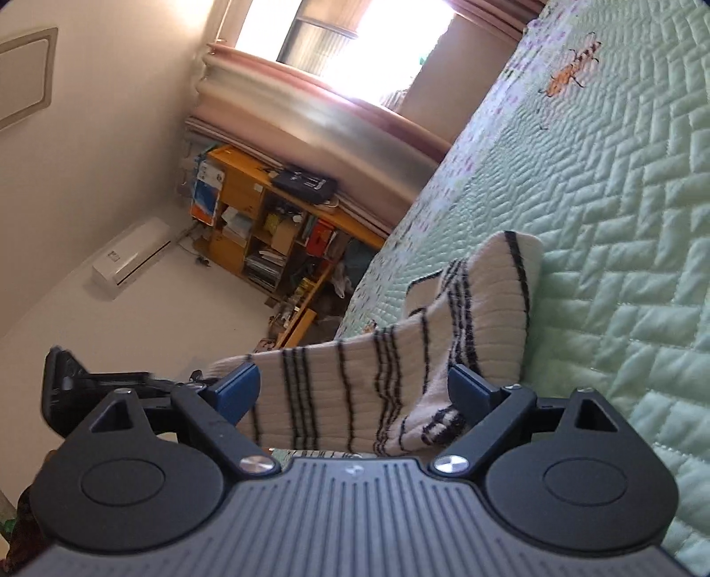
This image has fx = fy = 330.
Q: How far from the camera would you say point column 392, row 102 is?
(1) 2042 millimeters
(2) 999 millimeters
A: 1
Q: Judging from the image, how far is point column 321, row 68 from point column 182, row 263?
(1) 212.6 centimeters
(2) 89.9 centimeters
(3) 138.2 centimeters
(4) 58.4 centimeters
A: 1
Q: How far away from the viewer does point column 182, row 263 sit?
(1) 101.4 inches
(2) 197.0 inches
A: 1
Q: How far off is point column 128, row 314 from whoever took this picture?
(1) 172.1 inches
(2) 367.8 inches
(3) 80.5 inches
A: 3
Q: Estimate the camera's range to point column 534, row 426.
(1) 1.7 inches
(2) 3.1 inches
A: 2
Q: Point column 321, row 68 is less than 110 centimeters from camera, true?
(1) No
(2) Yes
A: 1
